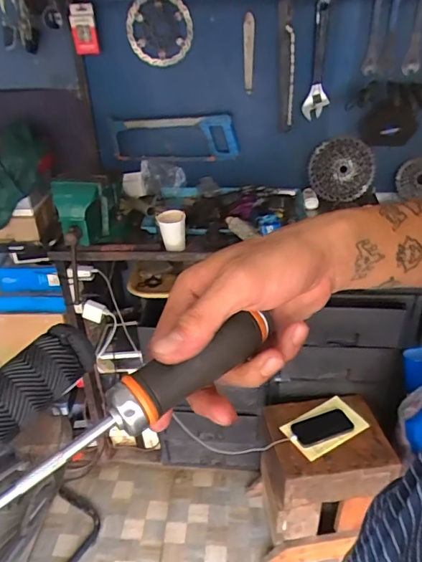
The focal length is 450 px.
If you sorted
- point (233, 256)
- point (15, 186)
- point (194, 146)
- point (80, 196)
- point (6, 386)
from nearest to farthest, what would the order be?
point (6, 386)
point (233, 256)
point (80, 196)
point (15, 186)
point (194, 146)

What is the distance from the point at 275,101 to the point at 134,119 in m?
0.419

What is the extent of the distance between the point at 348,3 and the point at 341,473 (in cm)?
119.4

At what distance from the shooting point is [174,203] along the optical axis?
1.469 m

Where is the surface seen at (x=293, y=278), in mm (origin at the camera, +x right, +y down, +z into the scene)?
(49, -1, 267)

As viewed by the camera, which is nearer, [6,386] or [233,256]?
[6,386]

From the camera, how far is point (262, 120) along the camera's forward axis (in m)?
1.339

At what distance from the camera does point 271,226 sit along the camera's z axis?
43.90 inches

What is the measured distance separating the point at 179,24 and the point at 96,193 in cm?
47.9

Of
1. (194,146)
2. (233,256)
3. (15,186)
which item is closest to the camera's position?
(233,256)

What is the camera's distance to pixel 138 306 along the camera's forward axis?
5.301 ft

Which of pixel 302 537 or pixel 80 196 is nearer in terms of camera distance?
pixel 80 196

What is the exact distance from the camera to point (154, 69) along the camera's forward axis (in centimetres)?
121.6

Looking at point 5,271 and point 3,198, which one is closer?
point 3,198

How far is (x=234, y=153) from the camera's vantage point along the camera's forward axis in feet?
4.485

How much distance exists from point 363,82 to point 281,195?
0.382 m

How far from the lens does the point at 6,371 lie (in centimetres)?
23.1

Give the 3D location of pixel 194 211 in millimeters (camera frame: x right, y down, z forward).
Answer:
(-48, -199, 1295)

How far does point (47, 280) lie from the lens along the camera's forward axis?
56.60 inches

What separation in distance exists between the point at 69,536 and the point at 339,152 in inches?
56.39

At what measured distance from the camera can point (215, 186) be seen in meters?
1.409

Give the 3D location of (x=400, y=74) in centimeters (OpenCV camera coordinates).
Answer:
(51.4, -56.1, 122.4)

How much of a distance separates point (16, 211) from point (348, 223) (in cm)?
121.4
